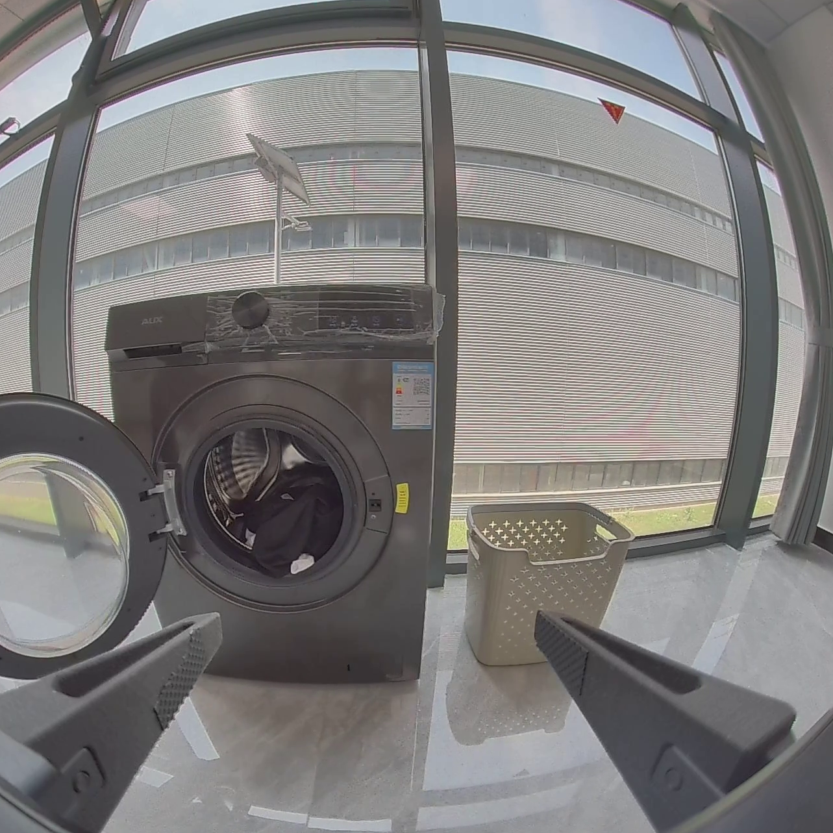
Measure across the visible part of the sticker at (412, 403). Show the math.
Physical span ~ 10.8 cm
Edges: (412, 429), (413, 362)
Span in pixels = sqrt((413 - 412)**2 + (429 - 362)**2) = 67 px
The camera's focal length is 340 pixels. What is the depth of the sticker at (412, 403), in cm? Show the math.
Distance from the camera = focal length * physical span / span in pixels = 340 * 10.8 / 67 = 54.8 cm
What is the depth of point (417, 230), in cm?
98.5
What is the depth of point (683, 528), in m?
1.20
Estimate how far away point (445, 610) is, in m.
0.96
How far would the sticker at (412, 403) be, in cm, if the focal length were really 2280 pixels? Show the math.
Distance from the camera = focal length * physical span / span in pixels = 2280 * 10.8 / 67 = 367.5 cm
